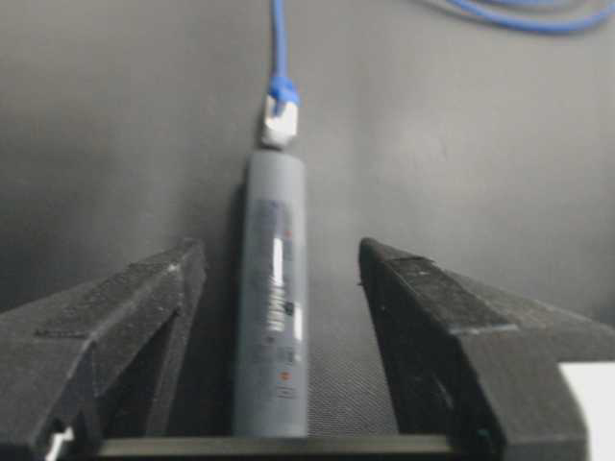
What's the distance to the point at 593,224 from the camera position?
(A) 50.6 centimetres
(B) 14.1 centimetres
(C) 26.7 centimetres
C
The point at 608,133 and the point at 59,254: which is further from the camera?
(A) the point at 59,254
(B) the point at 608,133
B
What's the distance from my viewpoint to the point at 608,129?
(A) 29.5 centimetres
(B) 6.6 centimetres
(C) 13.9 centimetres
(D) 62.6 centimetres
A
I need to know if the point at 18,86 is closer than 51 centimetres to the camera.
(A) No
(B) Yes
B
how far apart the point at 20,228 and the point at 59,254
1.7 centimetres
